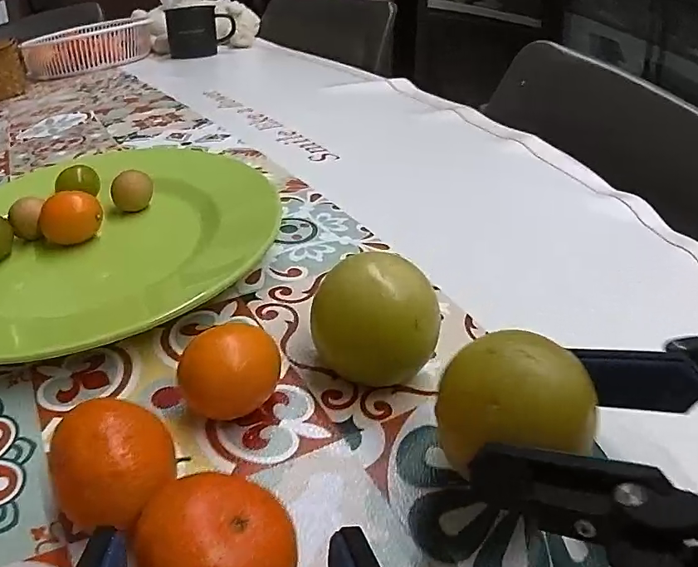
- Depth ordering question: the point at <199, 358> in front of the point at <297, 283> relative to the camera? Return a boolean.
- true
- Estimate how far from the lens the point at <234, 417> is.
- approximately 0.161 metres
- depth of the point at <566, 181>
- approximately 0.428 metres
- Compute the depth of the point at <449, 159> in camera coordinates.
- approximately 0.416 metres
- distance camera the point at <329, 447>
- approximately 0.166 metres
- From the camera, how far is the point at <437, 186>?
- approximately 0.363 metres
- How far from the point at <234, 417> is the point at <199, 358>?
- approximately 0.023 metres
